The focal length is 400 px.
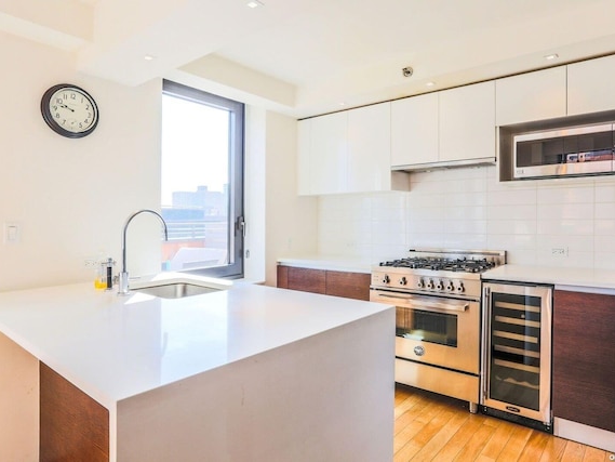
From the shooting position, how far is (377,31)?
8.15 ft

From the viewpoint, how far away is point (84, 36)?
2.13 metres

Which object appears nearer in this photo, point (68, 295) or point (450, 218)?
point (68, 295)

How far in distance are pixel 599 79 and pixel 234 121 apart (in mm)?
2653

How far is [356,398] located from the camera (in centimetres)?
146

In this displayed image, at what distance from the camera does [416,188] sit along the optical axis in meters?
3.45

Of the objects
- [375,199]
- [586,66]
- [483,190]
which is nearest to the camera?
[586,66]

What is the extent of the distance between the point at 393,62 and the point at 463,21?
2.06ft

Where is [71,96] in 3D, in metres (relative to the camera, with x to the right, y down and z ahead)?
(-1.33, -0.76, 2.28)

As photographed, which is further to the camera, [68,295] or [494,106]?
[494,106]

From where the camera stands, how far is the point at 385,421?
5.26 ft

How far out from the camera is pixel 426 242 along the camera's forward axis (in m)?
3.39

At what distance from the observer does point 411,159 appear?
311 centimetres

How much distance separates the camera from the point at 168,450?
90cm

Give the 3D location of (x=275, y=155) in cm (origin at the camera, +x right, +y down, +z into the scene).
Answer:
(-29, -68, 364)

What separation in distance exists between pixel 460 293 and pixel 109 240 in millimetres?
2244

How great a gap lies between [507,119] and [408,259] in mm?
1279

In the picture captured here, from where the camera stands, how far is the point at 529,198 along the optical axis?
114 inches

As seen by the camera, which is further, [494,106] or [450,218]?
[450,218]

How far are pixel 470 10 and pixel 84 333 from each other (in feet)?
7.95

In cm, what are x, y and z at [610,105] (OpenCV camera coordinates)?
(173, -72, 230)

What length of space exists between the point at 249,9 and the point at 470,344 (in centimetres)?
229

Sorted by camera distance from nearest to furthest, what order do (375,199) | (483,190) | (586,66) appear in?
(586,66)
(483,190)
(375,199)
